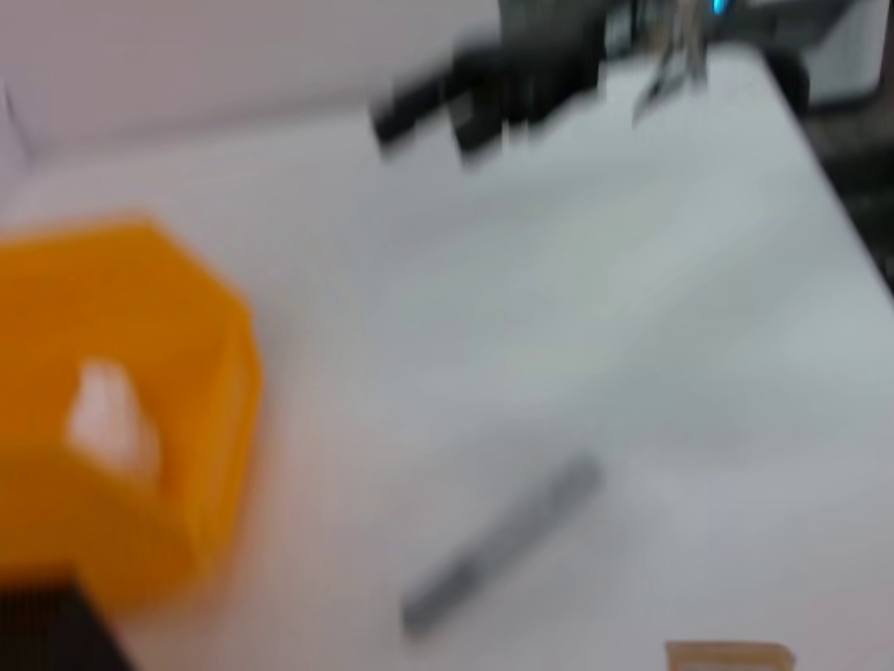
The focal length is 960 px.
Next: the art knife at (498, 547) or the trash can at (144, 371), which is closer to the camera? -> The art knife
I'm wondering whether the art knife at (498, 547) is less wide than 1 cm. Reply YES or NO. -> NO
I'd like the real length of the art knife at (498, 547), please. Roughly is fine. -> 12 cm
